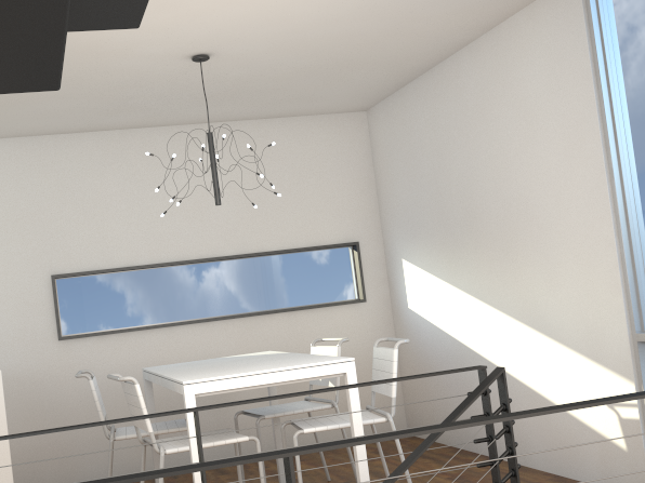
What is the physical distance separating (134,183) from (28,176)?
66cm

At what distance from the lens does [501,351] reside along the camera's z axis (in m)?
5.07

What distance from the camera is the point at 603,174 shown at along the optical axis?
407cm

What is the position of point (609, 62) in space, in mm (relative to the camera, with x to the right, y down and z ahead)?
(1184, -742, 4064)

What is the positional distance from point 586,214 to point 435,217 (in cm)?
153

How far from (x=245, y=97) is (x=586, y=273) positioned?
7.62 feet

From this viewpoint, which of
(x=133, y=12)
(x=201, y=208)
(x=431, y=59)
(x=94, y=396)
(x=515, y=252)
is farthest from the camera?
(x=201, y=208)

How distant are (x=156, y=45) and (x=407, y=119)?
6.76 ft

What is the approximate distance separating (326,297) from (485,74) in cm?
211

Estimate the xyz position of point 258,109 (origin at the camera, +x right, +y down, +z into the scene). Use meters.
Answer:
(-0.41, -0.83, 6.02)

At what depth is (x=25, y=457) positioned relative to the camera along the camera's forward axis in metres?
5.70

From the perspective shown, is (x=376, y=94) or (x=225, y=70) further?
(x=376, y=94)

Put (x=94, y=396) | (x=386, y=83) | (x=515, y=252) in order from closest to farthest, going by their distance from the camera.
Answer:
(x=94, y=396), (x=515, y=252), (x=386, y=83)

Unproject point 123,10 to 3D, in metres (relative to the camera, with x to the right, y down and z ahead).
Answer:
(-0.54, -0.63, 2.58)

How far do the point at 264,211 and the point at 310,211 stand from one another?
1.02ft

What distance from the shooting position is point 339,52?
487 cm

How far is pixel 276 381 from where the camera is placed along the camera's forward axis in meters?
3.76

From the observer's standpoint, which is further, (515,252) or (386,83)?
(386,83)

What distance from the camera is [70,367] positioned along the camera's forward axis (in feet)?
19.1

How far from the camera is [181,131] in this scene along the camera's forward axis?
617cm

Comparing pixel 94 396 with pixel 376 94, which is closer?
pixel 94 396

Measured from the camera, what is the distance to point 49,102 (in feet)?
16.6

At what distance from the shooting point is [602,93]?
4.05 meters
